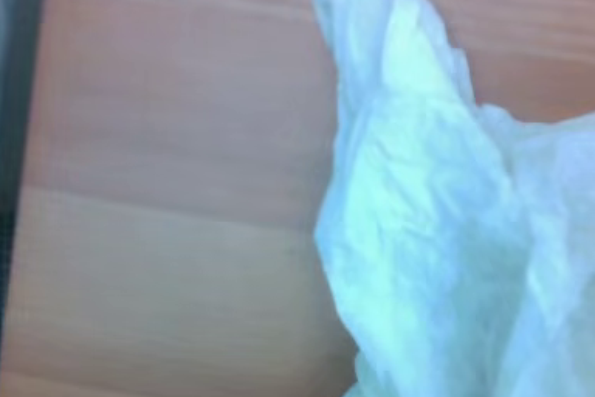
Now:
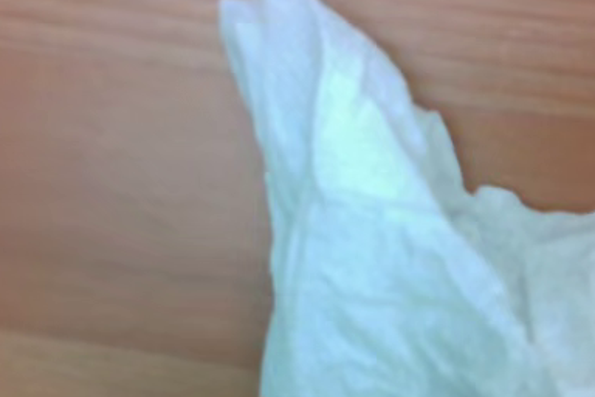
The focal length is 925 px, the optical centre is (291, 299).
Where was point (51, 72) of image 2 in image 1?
[185, 27]
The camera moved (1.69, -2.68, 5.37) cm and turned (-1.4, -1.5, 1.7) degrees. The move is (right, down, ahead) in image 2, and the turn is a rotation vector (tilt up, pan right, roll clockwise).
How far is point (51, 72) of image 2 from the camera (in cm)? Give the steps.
Match in image 1: (185, 27)
Lens distortion: small
Without the rotation = (185, 27) rotated by (1.4, 1.5, -1.7) degrees = (200, 6)
Parallax in x = 200 − 51 = 149 px
Pixels from centre = 200 − 291 = -91 px
Depth = (focal length × move right − pixels from centre × move ahead) / parallax = (925 × 1.69 − (-91) × 5.37) / 149 = (1563.25 − (-488.67)) / 149 = 2051.92 / 149 = 13.8 cm
